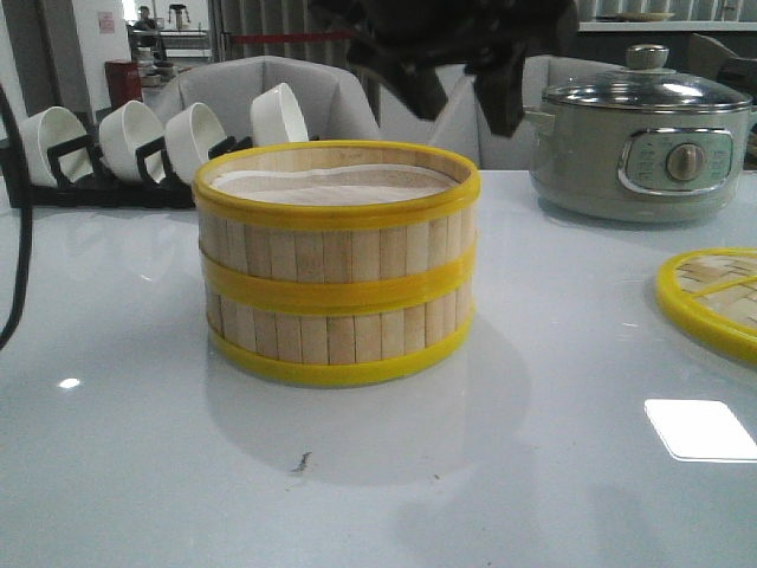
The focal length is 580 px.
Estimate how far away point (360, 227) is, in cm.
35.8
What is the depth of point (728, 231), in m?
0.696
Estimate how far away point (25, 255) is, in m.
0.639
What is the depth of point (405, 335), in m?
0.400
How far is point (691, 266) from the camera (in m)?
0.529
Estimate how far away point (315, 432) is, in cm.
36.3
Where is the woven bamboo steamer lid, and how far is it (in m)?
(711, 292), 0.473 m
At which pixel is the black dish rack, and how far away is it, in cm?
(71, 168), 84.9 cm
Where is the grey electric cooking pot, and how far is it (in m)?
(646, 142), 0.628 m
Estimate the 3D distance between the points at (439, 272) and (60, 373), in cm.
28.4
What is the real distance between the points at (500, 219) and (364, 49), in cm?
49.1
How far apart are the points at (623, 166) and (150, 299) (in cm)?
51.3
